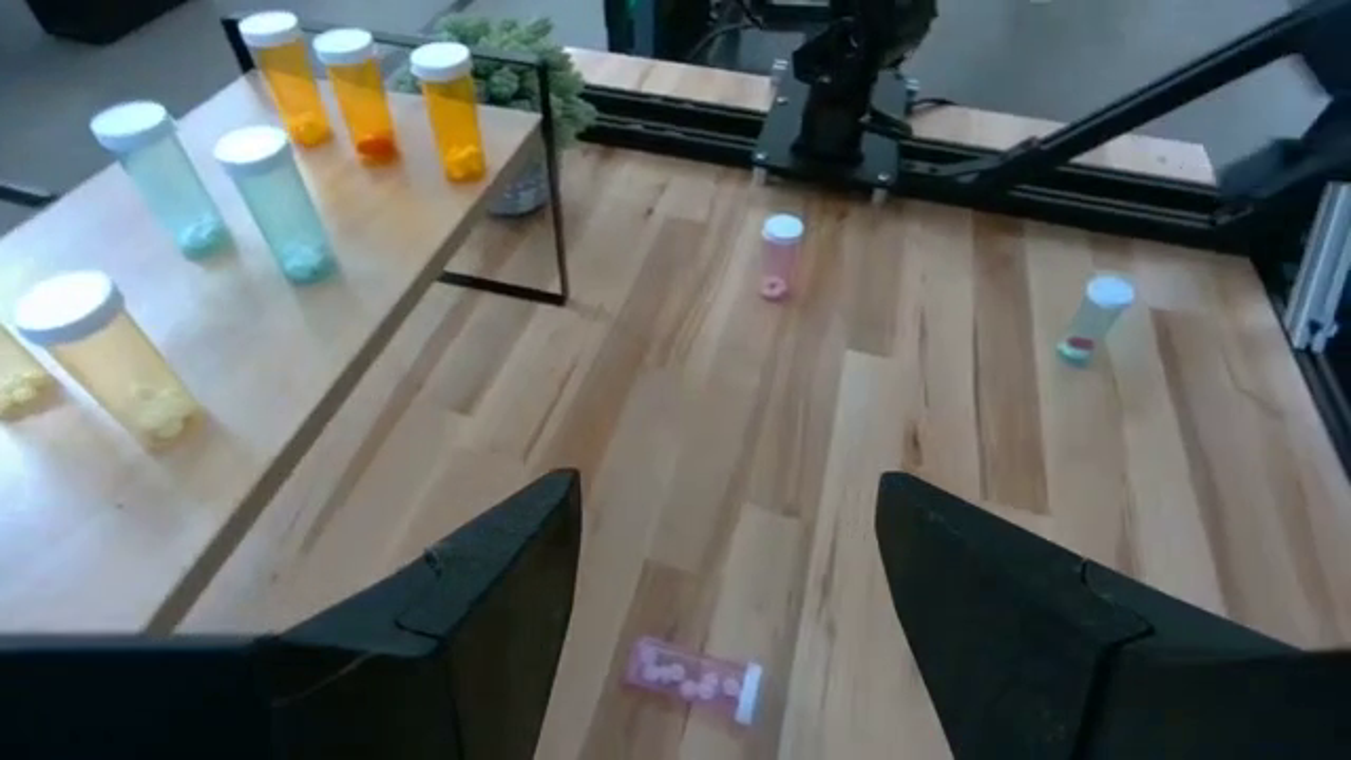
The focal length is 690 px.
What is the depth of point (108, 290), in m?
0.205
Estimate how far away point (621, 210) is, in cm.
58.3
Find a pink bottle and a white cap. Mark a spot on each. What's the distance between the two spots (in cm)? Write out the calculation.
Pink bottle: at (782, 231), depth ~ 47.4 cm
White cap: at (68, 307), depth ~ 20.1 cm
Gap in the image plane ~ 26.5 cm
Depth gap = 47.4 - 20.1 = 27.3 cm
Straight-line distance = sqrt(gap in the image plane**2 + depth gap**2) = sqrt(26.5**2 + 27.3**2) = 38.0 cm
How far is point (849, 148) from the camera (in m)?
0.592
